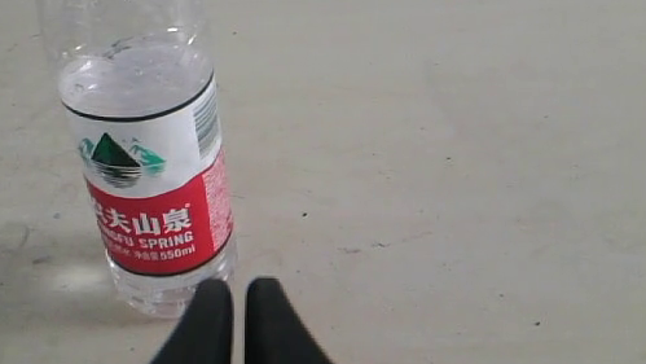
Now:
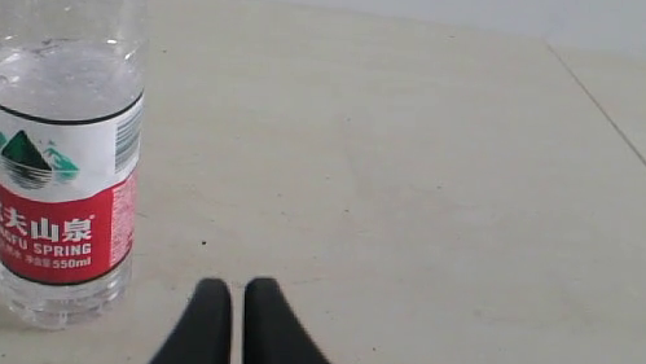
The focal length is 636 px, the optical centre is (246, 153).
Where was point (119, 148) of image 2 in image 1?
[200, 133]
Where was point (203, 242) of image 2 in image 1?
[304, 214]
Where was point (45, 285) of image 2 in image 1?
[158, 277]
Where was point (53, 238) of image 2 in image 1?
[156, 232]
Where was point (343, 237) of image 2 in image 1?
[448, 186]
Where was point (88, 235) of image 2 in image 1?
[187, 223]
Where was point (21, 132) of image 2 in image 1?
[105, 135]
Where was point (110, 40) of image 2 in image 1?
[171, 29]
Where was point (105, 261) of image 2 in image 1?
[209, 245]
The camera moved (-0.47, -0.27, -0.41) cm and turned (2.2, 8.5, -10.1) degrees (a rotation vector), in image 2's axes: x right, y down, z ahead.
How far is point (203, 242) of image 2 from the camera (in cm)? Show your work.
Match in image 1: (304, 214)
Lens distortion: small
Corrected for the turn = (304, 214) rotated by (-2.2, -8.5, 10.1) degrees = (196, 240)
Parallax in x = 196 − 203 = -7 px, too small to triangulate
Depth by eye ≈ 37.6 cm
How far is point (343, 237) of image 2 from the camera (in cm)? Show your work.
Match in image 1: (448, 186)
Lens distortion: small
Corrected for the turn = (448, 186) rotated by (-2.2, -8.5, 10.1) degrees = (338, 235)
Parallax in x = 338 − 343 = -5 px, too small to triangulate
Depth by eye ≈ 39.7 cm
